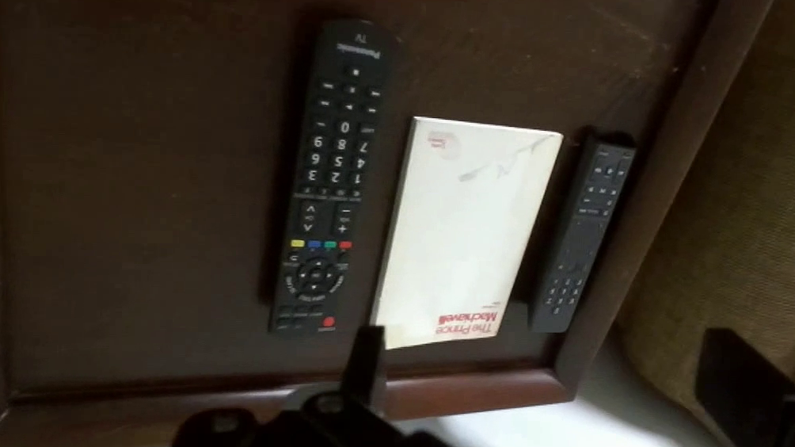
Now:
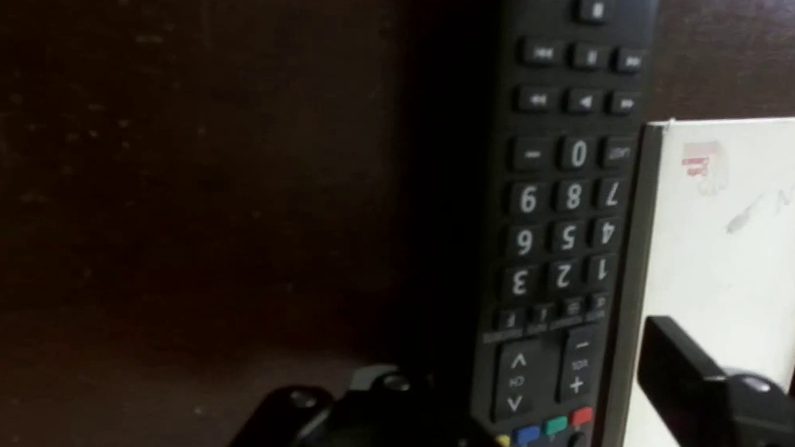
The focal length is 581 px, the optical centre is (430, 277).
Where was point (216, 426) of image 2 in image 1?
[180, 205]
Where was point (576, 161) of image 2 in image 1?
[344, 130]
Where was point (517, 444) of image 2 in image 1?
[308, 246]
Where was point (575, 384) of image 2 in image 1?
[341, 228]
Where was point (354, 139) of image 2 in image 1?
[254, 99]
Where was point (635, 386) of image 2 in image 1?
[395, 246]
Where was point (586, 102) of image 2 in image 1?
[349, 107]
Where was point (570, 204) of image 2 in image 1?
[339, 147]
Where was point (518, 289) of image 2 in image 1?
[311, 178]
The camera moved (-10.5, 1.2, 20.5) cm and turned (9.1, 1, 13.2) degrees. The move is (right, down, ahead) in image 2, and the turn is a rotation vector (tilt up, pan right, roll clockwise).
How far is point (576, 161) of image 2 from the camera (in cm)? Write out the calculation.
Same point in image 1: (344, 130)
Lens distortion: small
Without the rotation = (344, 130) rotated by (-9.1, -1, -13.2) degrees = (316, 248)
Parallax in x = 316 - 576 = -260 px
Pixels from centre = 316 - 430 = -114 px
Depth = (focal length * move right - pixels from centre * move ahead) / parallax = (581 * (-10.5) - (-114) * 20.5) / (-260) = (-6100.5 - (-2337)) / (-260) = -3763.5 / (-260) = 14.5 cm
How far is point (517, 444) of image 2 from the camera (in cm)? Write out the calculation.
Same point in image 1: (308, 246)
Lens distortion: small
Without the rotation = (308, 246) rotated by (-9.1, -1, -13.2) degrees = (303, 368)
Parallax in x = 303 - 517 = -214 px
Pixels from centre = 303 - 430 = -127 px
Depth = (focal length * move right - pixels from centre * move ahead) / parallax = (581 * (-10.5) - (-127) * 20.5) / (-214) = (-6100.5 - (-2603.5)) / (-214) = -3497 / (-214) = 16.3 cm
